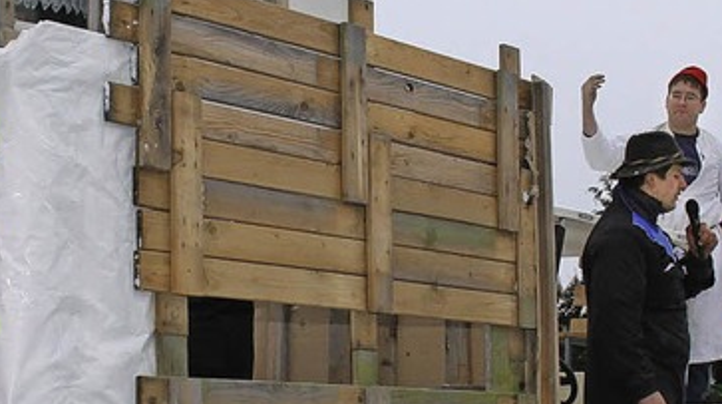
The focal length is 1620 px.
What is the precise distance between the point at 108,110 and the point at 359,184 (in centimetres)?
97

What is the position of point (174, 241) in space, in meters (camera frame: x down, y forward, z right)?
(0.12, 4.79, -0.55)

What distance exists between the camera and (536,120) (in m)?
6.16

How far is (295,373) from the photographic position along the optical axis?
5464mm

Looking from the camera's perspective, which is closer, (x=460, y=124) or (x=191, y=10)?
(x=191, y=10)

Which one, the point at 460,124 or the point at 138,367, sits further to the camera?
the point at 460,124

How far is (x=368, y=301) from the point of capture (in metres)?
5.37

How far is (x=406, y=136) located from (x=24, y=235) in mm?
1541

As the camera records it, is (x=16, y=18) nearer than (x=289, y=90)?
No

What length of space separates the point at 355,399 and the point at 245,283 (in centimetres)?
60

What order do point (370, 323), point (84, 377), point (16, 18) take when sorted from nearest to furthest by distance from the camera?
point (84, 377) → point (370, 323) → point (16, 18)

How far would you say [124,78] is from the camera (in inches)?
190

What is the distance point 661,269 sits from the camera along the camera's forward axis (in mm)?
6250

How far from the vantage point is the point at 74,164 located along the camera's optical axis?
467cm

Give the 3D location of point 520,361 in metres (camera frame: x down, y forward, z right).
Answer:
(0.59, 6.02, 0.59)

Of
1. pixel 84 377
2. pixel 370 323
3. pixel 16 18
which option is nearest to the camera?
pixel 84 377

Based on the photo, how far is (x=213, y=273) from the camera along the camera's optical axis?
4.88 m

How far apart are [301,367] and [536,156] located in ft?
4.29

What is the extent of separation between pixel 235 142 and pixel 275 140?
182mm

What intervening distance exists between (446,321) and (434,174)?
1.75 ft

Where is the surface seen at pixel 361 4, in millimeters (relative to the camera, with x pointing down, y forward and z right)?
(-691, 5666, 0)

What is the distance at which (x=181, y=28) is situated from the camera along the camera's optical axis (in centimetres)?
491

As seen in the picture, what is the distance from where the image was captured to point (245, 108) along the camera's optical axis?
5066 mm
